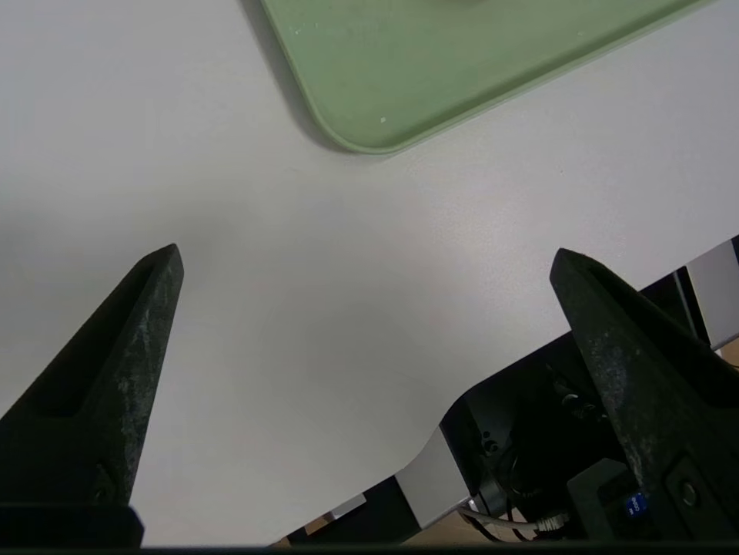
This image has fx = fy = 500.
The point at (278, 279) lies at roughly 252 mm from the camera.
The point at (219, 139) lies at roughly 234 mm from the camera.
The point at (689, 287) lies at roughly 456 mm from the camera.
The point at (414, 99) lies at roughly 257 mm from the camera.
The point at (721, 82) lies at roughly 313 mm from the camera.
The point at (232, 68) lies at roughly 231 mm from the camera.
